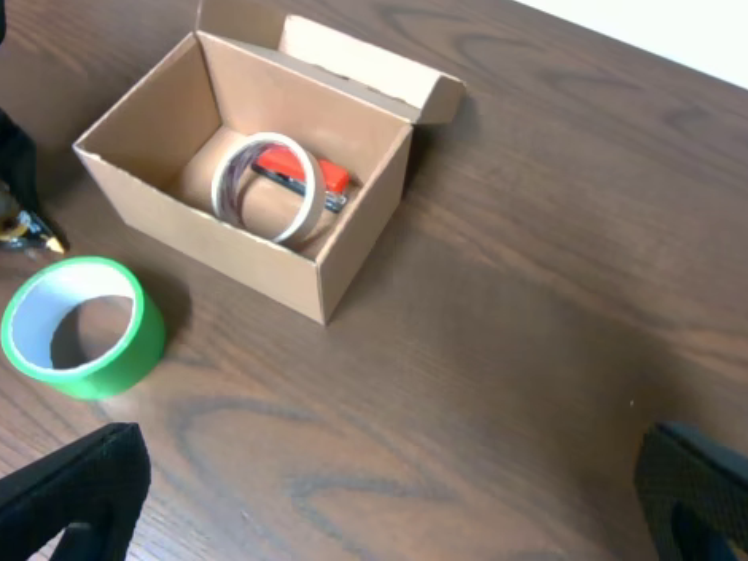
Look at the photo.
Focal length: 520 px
To make the centring error on the green tape roll seen at <83, 279> worse, should the camera be rotated right or left?

right

Trimming one side off the image so that the white tape roll seen at <242, 155> stays in, which side goes, the left or right?

right

If the white tape roll seen at <242, 155> and the green tape roll seen at <83, 279> traded places, would the green tape roll seen at <83, 279> end up to the right or left of the white tape roll seen at <242, 155>?

right

